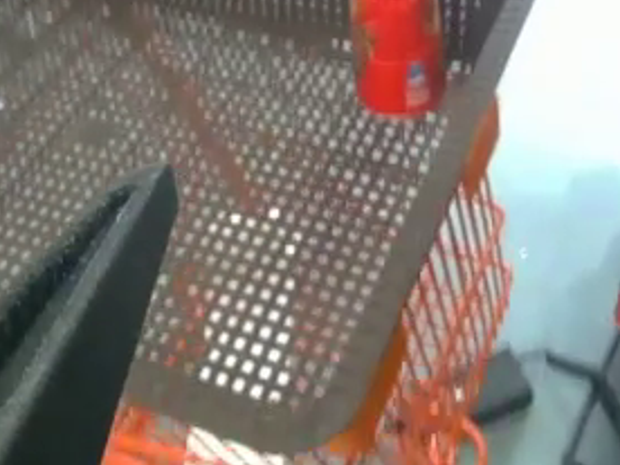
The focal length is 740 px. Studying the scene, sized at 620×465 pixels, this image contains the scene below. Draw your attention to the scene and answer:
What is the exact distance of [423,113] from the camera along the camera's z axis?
0.46m

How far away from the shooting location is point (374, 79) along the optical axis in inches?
17.72

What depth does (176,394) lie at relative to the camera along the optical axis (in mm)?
338

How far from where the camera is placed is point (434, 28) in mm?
430

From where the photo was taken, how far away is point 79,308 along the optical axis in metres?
0.10

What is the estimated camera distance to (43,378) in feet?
0.28
